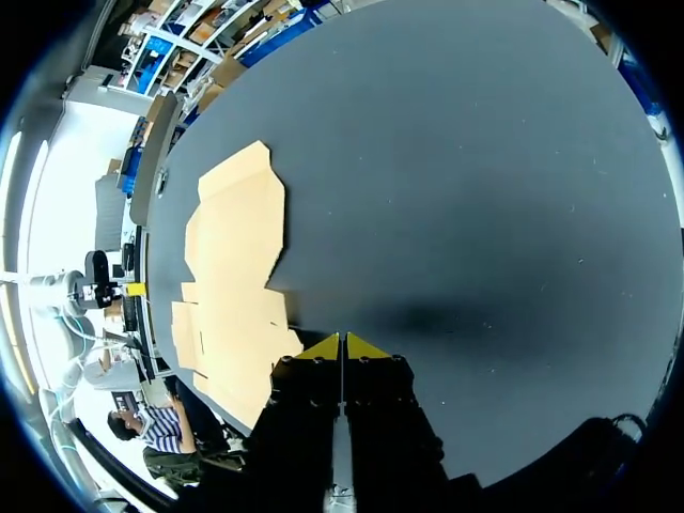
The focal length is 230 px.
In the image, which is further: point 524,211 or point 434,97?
point 434,97

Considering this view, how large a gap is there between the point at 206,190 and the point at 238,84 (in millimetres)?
247

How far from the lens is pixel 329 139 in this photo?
0.20 meters

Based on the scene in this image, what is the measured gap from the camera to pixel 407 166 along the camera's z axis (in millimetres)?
162

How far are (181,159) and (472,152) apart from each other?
64.8cm

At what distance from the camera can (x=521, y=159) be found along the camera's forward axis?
0.385ft

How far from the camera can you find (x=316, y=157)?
20.7cm

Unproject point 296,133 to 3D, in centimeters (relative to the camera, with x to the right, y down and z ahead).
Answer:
(-5.5, -14.1, 22.5)

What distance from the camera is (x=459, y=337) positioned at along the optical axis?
0.14 metres

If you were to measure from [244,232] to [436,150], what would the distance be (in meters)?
0.23

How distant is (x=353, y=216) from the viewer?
0.604 ft

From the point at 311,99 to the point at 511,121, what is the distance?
0.705 ft

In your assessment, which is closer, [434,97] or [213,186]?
[434,97]

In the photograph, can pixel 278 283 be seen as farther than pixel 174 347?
No

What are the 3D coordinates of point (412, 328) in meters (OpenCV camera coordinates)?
(0.049, 0.053, 0.155)

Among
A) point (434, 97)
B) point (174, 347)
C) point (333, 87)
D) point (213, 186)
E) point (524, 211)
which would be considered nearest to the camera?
point (524, 211)

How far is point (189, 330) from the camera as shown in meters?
0.34

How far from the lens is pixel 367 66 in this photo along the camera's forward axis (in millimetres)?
185

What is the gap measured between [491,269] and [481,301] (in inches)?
0.90

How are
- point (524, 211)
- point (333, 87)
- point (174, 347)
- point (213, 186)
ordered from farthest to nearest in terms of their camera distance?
point (174, 347), point (213, 186), point (333, 87), point (524, 211)

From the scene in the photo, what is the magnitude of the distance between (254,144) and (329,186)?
0.480 feet

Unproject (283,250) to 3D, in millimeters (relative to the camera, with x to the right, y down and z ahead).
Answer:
(-61, -6, 221)

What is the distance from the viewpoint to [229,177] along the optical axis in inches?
11.30
